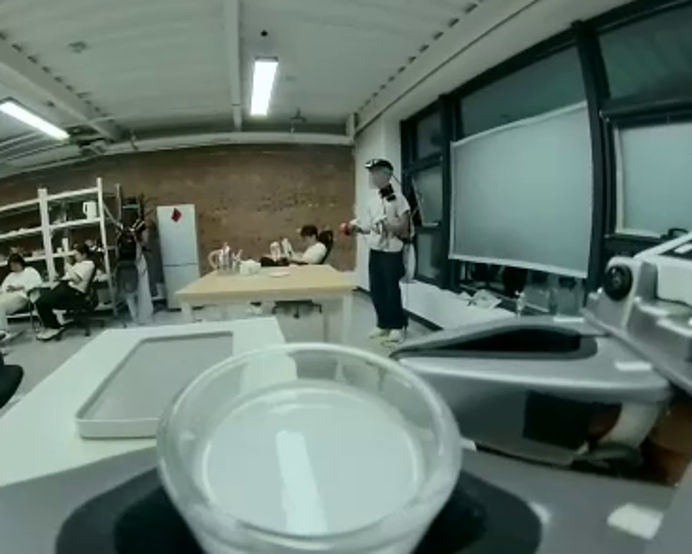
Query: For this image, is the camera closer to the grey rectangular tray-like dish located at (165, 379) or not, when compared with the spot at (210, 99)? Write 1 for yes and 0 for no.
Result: 1
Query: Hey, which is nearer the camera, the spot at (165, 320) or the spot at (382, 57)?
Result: spot at (382, 57)
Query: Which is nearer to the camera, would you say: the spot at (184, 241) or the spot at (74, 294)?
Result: spot at (74, 294)
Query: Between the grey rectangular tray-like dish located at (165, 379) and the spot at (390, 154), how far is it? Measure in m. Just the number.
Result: 3.64
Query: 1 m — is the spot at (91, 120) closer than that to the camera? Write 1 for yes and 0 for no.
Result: 0
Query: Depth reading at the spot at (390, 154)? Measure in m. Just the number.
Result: 3.50
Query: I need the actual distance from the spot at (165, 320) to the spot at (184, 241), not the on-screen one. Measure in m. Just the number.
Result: 1.05
